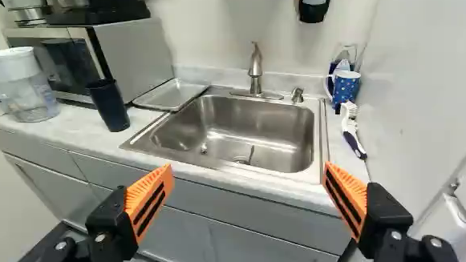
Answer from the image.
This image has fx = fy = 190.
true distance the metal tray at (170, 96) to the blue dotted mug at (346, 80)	0.761 m
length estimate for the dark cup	0.178 m
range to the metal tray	0.904 m
